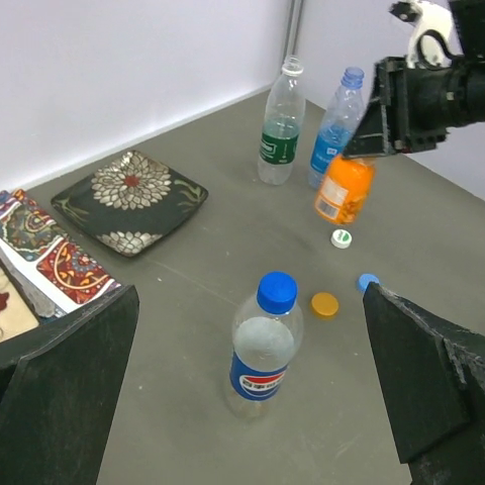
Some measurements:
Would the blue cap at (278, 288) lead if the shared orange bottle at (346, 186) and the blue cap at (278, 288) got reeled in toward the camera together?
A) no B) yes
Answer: B) yes
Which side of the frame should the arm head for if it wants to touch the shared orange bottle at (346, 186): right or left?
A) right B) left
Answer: A) right
